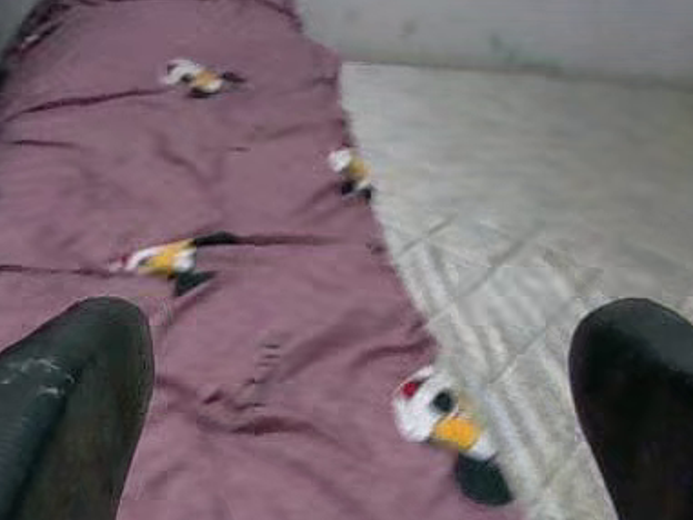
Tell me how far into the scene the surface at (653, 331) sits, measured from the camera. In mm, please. 88 millimeters
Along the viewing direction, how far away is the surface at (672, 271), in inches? 35.2 inches
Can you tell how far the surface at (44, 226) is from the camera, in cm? 74.9 centimeters
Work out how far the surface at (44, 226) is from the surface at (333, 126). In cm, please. 44.7 centimeters
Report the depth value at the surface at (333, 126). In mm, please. 1054 millimeters
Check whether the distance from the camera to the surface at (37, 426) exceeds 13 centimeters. no
